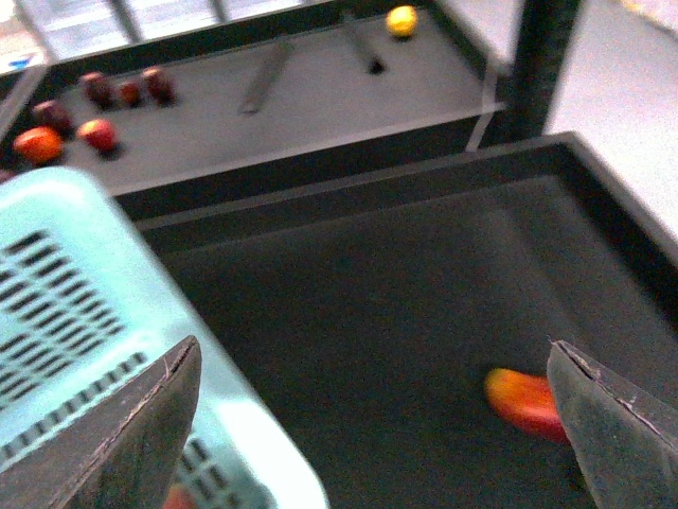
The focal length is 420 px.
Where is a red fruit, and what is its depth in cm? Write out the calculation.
Pixel: (97, 132)
Edge pixels: (91, 146), (107, 121)
Size in pixels = √((107 − 91)² + (146 − 121)²) = 30 px
Actual size ≈ 7.3 cm
Distance from the camera = focal length × actual size ÷ size in pixels = 420 × 7.3 ÷ 30 = 102.2 cm
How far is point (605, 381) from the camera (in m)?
0.082
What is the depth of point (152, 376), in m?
0.081
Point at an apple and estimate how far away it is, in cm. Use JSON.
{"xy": [50, 113], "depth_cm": 108.9}
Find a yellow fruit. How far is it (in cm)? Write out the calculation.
Pixel: (400, 20)
Edge pixels: (387, 21), (416, 21)
Size in pixels = 416 − 387 = 29 px
Actual size ≈ 8.4 cm
Distance from the camera = focal length × actual size ÷ size in pixels = 420 × 8.4 ÷ 29 = 121.7 cm
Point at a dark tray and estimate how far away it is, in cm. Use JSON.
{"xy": [366, 297], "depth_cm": 65.1}
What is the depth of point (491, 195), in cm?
76.0
